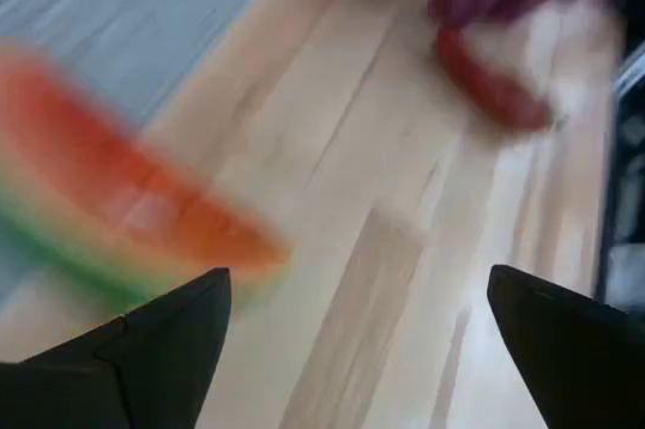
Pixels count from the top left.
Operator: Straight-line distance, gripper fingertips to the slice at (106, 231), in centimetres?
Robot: I estimate 12.4 centimeters.
